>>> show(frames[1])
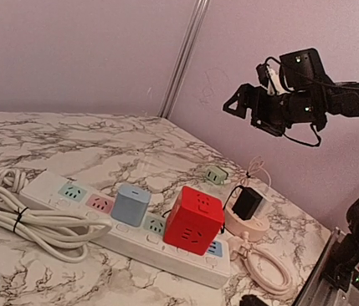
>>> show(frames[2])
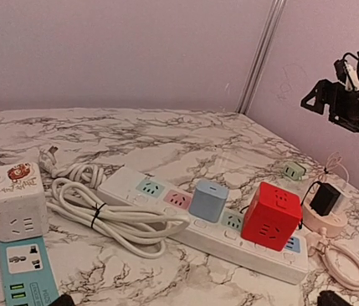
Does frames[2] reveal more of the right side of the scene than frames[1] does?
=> No
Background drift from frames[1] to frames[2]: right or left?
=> Right
